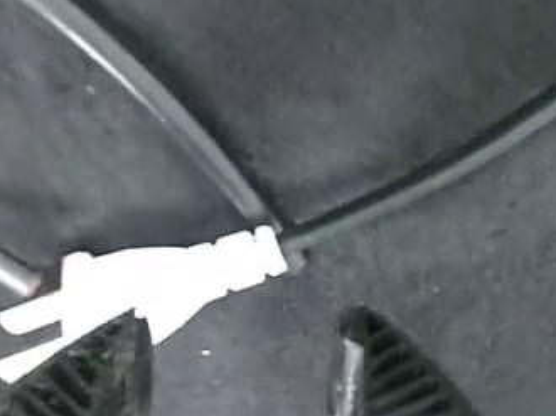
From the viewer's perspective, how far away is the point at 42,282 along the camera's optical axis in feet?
0.475

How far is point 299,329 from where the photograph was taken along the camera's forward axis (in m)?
0.153

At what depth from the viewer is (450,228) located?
0.144 metres

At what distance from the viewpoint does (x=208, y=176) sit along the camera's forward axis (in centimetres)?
13.6

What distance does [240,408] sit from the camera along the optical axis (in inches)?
6.36

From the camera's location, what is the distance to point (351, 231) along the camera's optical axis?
0.468 feet

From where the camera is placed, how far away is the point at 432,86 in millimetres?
131

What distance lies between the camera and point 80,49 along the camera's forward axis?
12.5cm

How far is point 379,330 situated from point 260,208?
3.2 cm

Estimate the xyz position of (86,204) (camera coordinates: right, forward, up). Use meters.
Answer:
(-0.035, 0.138, 0.001)

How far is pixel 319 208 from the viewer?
14.1cm

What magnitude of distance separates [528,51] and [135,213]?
0.072 m

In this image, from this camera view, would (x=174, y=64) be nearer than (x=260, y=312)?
Yes

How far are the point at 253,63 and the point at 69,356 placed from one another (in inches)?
2.20

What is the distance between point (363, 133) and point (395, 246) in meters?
0.024

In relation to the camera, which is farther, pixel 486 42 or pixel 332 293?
pixel 332 293

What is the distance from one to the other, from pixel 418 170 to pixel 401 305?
1.12 inches

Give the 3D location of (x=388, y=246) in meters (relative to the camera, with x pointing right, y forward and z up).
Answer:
(0.020, 0.145, -0.007)

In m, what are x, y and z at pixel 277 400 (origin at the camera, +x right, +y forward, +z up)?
(0.000, 0.161, -0.041)

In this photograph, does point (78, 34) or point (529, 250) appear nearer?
point (78, 34)
